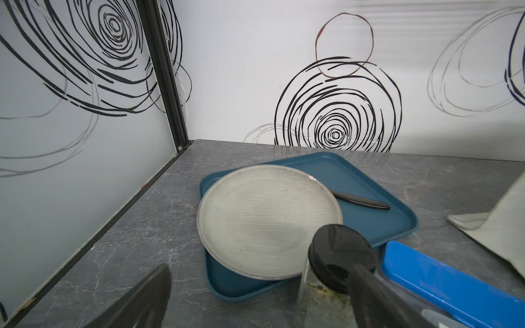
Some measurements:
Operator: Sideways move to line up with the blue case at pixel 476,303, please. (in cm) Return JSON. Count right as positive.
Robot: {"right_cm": 21.7}
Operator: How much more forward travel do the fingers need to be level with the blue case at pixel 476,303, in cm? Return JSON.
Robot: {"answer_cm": 4.3}
